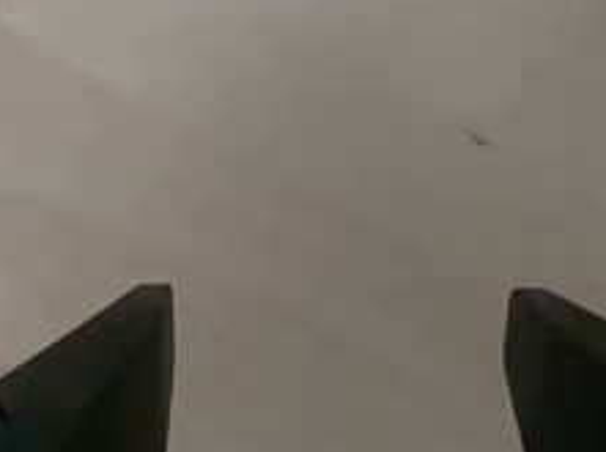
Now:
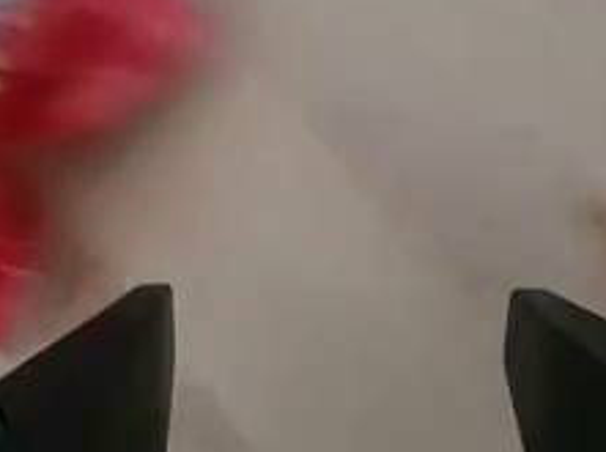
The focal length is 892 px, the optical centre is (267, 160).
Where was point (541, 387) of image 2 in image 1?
on the gripper
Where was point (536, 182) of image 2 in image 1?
out of view
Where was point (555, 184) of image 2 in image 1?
out of view
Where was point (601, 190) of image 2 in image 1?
out of view
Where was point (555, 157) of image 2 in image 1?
out of view
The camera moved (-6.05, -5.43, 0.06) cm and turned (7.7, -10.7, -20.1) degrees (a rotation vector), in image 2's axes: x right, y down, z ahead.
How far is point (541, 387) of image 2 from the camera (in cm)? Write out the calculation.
In image 1: it moves with the camera, so can't triangulate
Depth ≈ 9.6 cm
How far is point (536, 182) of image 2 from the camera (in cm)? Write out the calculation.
In image 1: out of view, so can't triangulate
Depth ≈ 14.8 cm
